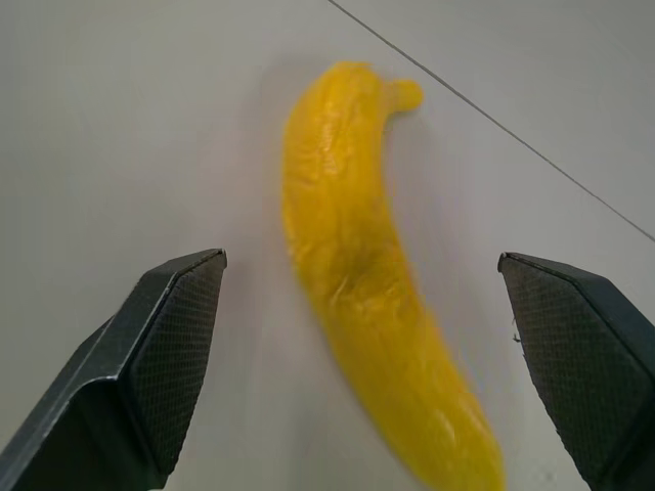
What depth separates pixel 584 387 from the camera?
6.8cm

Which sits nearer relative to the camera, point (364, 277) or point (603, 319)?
point (603, 319)

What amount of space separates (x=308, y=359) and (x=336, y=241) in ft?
0.123

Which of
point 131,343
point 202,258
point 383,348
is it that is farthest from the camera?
point 383,348

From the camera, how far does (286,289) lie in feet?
0.420

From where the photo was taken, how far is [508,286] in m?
0.100

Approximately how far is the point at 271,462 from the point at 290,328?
37mm

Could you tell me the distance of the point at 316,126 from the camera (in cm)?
13.4

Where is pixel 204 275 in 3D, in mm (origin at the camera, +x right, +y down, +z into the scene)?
(-25, 7, 86)

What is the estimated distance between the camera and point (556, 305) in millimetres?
78

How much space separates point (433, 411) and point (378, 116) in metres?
0.102

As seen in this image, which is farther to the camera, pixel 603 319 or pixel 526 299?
pixel 526 299

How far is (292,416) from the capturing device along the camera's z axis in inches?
4.60

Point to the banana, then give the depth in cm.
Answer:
(368, 275), 12.5 cm

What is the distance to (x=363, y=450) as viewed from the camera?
0.124 metres

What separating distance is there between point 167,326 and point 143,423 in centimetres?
1.5

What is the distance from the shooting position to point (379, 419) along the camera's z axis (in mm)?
127

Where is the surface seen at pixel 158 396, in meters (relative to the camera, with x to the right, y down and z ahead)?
(-0.026, 0.024, 0.064)
